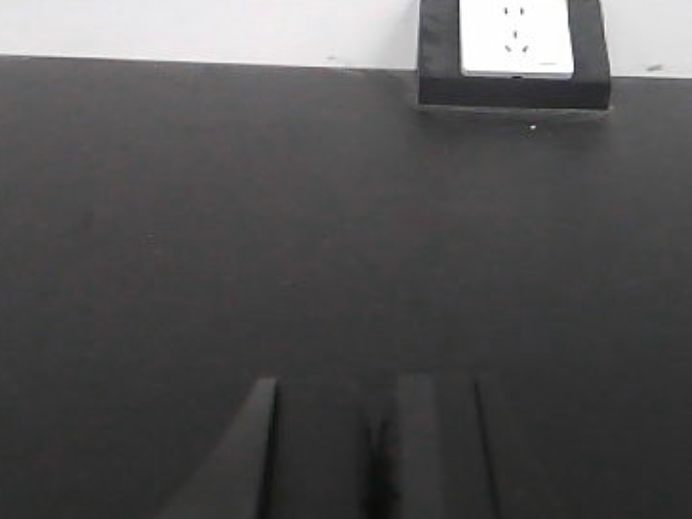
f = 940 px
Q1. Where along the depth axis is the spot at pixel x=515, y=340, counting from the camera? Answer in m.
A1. 0.441

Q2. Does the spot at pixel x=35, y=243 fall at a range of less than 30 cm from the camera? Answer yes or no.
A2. No

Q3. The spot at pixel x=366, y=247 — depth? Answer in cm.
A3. 52.1

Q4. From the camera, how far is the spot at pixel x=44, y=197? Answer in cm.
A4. 56.7

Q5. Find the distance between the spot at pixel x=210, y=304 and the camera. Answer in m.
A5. 0.467

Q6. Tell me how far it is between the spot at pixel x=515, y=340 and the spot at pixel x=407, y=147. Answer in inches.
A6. 9.5

